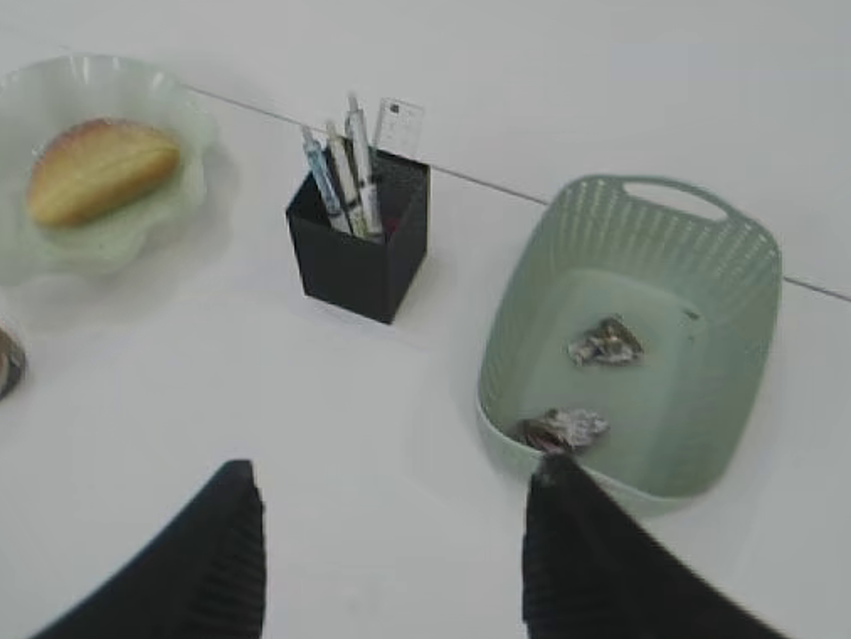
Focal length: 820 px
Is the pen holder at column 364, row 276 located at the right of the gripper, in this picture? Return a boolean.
False
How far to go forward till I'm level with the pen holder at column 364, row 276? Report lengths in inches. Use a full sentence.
The forward distance from the fingertips along the gripper's axis to the pen holder at column 364, row 276 is 16.3 in.
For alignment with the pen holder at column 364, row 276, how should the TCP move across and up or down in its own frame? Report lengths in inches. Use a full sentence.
The alignment correction needed for the pen holder at column 364, row 276 in the gripper's frame is 0.4 in to the left and 5.4 in down.
